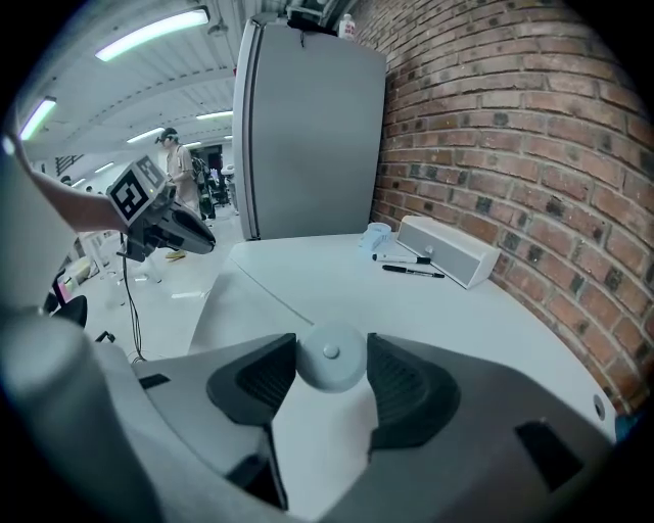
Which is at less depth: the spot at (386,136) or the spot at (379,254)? The spot at (379,254)
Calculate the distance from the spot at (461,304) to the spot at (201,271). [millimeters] 2094 millimetres
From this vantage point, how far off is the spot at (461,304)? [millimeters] 222 millimetres
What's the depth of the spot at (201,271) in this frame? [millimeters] 1456 millimetres
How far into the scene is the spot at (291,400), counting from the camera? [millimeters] 111 millimetres
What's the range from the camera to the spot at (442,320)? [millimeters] 196 millimetres
